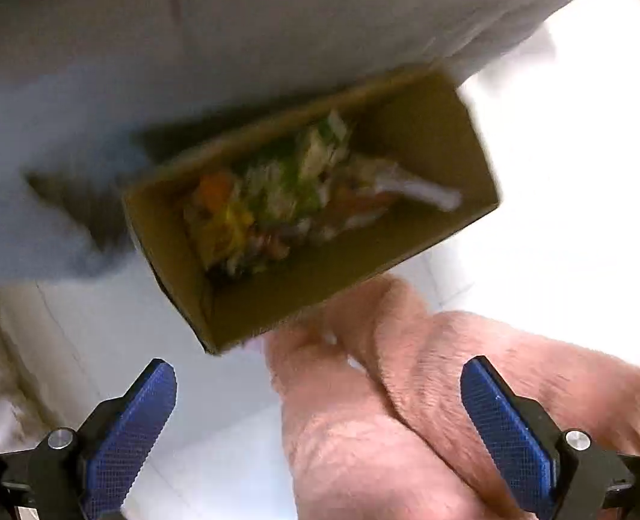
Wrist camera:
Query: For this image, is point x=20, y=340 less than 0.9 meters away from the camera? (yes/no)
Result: Yes.
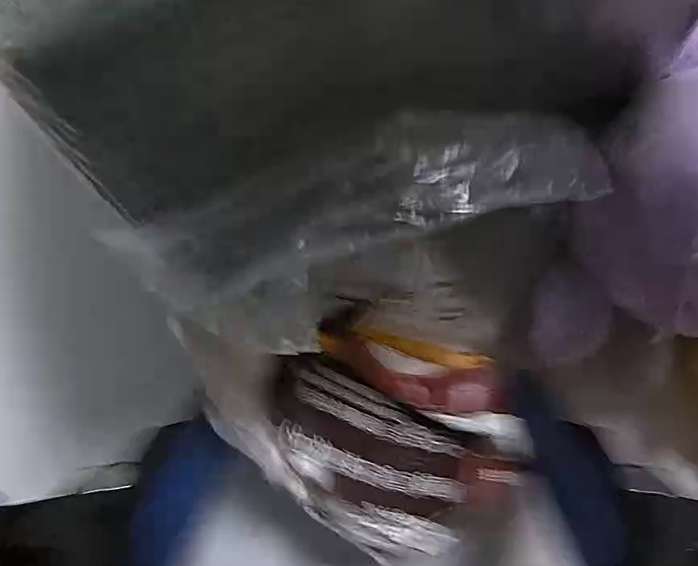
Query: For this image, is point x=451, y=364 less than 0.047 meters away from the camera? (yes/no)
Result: No.
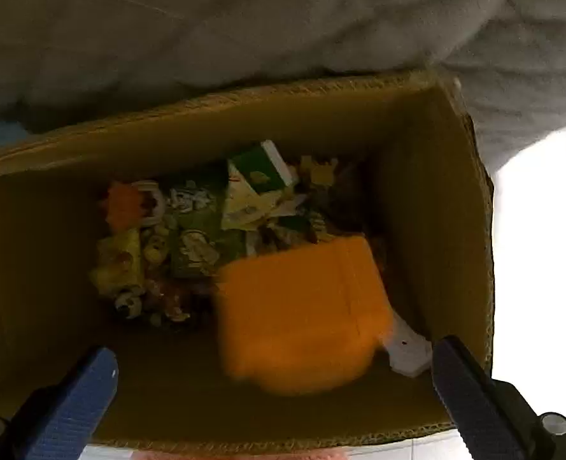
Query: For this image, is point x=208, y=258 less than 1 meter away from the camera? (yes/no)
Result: Yes.
